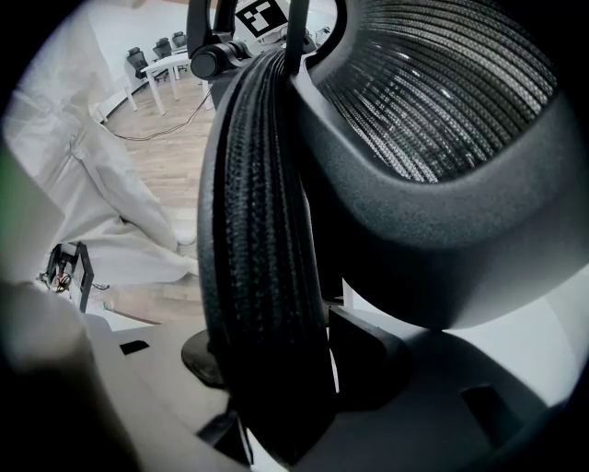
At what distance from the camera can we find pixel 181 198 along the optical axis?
3.128 ft

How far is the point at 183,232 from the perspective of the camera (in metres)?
0.878

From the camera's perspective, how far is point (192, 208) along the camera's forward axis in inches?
37.68
